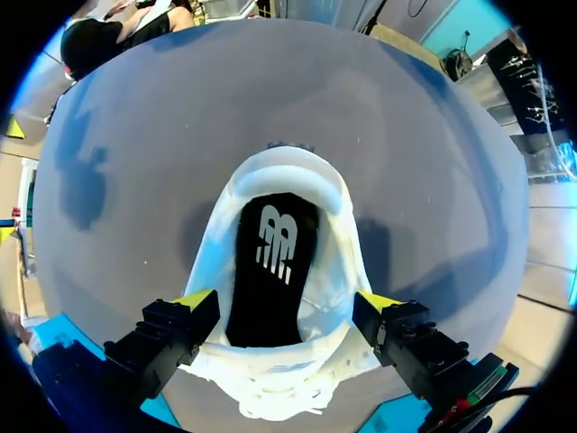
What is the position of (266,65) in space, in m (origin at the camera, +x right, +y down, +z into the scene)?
(-0.026, -0.195, 0.180)

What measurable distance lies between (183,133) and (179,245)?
0.126 meters

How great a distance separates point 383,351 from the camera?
6.1cm

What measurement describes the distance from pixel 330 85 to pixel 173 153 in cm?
20.1

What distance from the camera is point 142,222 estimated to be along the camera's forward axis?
17.9cm

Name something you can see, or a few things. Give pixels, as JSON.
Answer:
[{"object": "white sneaker", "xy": [334, 235]}]

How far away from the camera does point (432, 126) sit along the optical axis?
0.190 metres

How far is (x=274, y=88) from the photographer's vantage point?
0.182m

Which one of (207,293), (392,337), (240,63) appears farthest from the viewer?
(240,63)

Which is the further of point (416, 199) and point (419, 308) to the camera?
point (416, 199)

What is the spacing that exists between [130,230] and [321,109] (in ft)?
0.886

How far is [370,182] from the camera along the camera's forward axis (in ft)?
0.614

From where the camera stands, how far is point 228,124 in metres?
0.181

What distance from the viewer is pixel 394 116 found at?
0.614 ft

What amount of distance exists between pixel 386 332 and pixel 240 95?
244 mm

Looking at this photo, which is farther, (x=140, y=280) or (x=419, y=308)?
(x=140, y=280)

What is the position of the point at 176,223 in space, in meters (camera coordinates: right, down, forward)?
(-0.119, 0.003, 0.181)

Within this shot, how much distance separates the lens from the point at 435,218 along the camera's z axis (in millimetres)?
191
